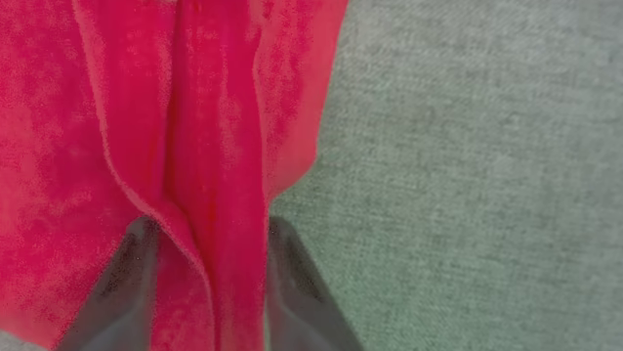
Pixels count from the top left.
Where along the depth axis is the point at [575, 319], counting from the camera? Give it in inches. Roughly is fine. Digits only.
5
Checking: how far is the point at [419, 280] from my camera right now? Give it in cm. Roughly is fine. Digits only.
12
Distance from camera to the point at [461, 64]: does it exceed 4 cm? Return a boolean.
True
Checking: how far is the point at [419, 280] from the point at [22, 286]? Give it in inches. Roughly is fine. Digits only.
3
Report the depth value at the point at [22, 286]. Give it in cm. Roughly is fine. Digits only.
10
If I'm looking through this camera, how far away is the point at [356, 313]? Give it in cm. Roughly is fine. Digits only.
12
